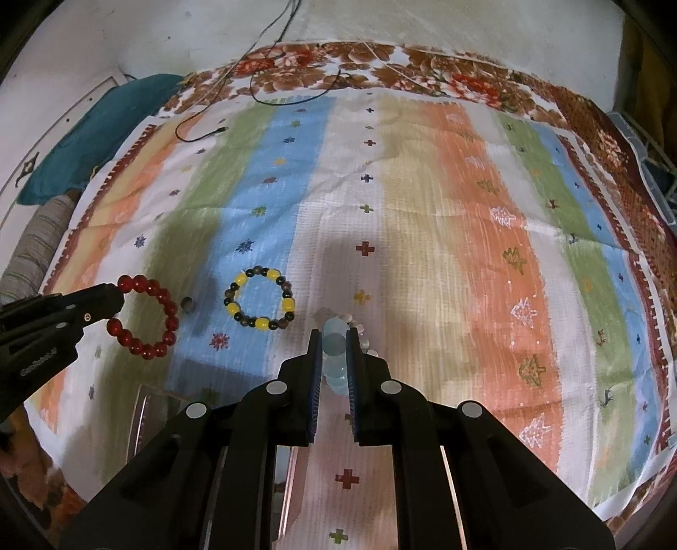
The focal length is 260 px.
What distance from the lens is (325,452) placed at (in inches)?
7.32

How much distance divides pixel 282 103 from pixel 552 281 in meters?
0.627

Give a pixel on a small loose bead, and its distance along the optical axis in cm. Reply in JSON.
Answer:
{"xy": [187, 303], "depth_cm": 26.4}

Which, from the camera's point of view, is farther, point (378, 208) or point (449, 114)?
point (449, 114)

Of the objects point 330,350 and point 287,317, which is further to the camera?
point 287,317

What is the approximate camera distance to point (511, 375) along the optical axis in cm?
20.6

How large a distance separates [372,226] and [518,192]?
10.46 inches

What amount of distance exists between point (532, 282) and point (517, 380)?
0.404 feet

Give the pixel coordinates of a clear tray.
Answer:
[146,415]

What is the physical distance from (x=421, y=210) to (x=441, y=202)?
36mm

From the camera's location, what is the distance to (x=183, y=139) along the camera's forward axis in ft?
1.506

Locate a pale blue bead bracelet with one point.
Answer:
(334, 344)

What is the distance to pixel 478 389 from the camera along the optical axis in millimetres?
203

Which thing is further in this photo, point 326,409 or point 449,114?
point 449,114

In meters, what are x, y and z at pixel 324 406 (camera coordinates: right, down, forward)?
(-0.012, 0.114, 0.209)

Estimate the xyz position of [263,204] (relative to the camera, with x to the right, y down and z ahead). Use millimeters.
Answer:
(-100, -97, 332)

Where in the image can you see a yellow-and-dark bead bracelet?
(287, 303)

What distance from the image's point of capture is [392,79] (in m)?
0.529

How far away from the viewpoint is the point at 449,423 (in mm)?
66

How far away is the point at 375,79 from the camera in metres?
0.532

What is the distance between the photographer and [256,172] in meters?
0.369
